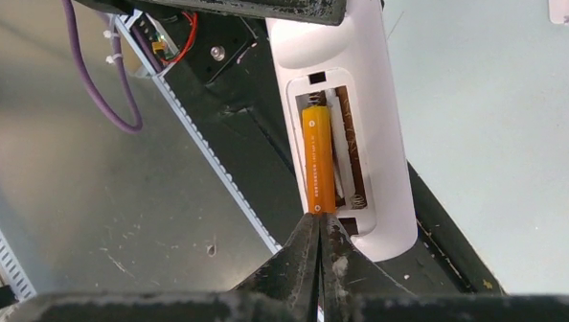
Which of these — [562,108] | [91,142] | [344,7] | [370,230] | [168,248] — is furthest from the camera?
[91,142]

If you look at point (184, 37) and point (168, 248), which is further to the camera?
point (168, 248)

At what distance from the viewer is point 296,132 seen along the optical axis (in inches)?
6.35

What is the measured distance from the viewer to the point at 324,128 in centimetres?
15.0

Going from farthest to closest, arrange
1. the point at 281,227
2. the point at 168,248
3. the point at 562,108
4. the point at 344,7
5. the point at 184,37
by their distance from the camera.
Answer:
the point at 168,248
the point at 184,37
the point at 281,227
the point at 562,108
the point at 344,7

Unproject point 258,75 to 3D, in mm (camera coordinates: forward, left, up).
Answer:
(402, 24, 82)

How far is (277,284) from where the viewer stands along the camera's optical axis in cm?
8.2

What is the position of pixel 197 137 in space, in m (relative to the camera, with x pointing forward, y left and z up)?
(0.437, 0.088, 0.024)

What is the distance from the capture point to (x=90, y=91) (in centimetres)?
36.1

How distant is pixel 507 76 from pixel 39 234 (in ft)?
1.880

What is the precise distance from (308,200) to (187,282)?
0.343 meters

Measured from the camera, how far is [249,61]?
0.404 m

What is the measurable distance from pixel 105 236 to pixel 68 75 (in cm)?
19.7

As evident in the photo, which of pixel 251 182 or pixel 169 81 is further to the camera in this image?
pixel 169 81

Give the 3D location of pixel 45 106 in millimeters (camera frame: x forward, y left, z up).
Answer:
(538, 294, 67)

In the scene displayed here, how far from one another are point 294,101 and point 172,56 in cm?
32.3

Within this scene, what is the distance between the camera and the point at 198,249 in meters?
0.446

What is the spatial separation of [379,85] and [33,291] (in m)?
0.598

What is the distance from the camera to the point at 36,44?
0.539 m

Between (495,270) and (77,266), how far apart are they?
0.480 m

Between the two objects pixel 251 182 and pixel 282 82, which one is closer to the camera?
pixel 282 82

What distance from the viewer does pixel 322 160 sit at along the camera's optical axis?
0.149 meters

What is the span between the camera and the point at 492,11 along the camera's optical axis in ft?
1.018
